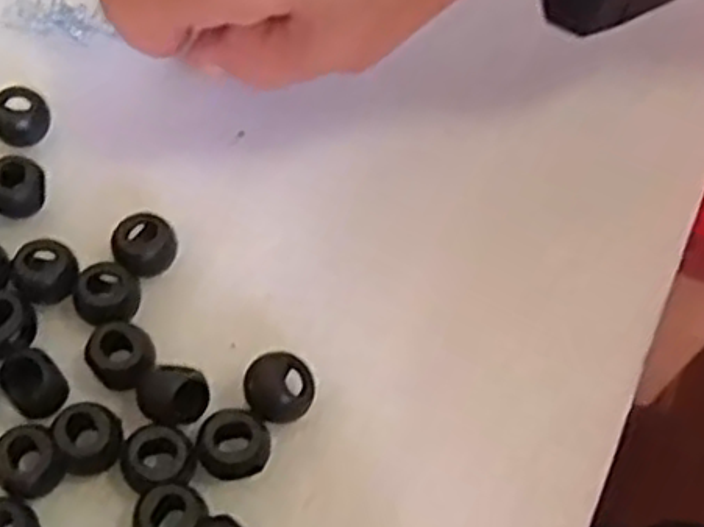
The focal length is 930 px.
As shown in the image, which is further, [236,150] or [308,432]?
[236,150]

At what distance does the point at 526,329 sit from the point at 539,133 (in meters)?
0.078

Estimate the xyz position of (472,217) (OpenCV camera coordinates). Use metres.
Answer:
(0.037, -0.014, 0.298)

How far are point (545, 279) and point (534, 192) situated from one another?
34 millimetres

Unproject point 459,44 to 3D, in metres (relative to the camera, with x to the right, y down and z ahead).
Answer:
(0.036, -0.075, 0.332)

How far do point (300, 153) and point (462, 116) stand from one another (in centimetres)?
5.8

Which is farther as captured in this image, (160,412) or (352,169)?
(352,169)

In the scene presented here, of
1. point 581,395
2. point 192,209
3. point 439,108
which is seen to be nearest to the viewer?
point 581,395

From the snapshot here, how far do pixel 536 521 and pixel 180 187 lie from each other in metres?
0.143

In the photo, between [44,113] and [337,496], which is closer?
[337,496]

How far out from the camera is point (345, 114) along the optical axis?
30.8 cm

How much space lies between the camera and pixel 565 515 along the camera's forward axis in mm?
234

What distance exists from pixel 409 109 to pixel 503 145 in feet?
0.107

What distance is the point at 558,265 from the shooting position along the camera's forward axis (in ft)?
0.949

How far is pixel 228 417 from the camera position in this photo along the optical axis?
23.6 centimetres

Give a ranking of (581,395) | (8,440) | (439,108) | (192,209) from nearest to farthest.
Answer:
(8,440) < (581,395) < (192,209) < (439,108)

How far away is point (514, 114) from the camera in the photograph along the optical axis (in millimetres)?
322

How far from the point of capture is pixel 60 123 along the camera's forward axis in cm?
29.5

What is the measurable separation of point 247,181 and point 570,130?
0.110 metres

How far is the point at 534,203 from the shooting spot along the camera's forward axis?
303 millimetres

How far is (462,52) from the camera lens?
33.0cm

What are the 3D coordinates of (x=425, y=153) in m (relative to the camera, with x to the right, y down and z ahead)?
(0.023, -0.035, 0.307)

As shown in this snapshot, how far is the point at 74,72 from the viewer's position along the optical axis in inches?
12.06
